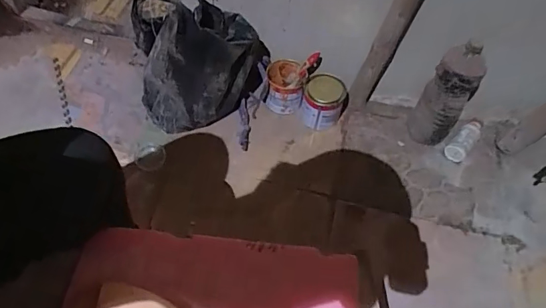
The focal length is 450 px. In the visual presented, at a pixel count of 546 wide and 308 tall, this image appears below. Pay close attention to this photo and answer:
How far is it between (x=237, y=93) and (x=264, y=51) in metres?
0.126

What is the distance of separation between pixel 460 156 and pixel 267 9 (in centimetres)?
60.1

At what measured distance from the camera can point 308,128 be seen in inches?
47.04

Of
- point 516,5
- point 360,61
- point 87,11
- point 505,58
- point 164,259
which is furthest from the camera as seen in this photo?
point 87,11

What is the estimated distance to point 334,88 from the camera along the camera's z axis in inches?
44.48

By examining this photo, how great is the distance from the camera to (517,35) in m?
1.028

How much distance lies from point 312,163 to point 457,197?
355 mm

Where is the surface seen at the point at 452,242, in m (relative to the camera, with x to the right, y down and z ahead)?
(0.403, 0.199, 1.044)

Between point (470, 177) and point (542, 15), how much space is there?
0.403 meters

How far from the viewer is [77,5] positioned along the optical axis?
139.4 centimetres

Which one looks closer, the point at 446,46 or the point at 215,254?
the point at 215,254

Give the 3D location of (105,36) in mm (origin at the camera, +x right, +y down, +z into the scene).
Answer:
(-494, -346, 1285)

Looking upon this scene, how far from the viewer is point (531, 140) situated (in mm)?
1171

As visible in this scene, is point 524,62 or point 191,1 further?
point 191,1

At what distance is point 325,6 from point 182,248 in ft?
2.294

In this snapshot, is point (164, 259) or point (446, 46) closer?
point (164, 259)

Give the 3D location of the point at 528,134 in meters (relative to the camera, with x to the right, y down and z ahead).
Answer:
(0.645, -0.050, 1.167)

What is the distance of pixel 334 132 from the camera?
1207 millimetres

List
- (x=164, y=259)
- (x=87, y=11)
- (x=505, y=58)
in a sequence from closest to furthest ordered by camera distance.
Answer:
1. (x=164, y=259)
2. (x=505, y=58)
3. (x=87, y=11)

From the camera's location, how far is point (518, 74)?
1.095 metres

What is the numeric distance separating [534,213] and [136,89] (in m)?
1.047

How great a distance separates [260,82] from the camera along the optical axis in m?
1.201

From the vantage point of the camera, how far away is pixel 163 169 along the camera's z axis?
3.625 feet
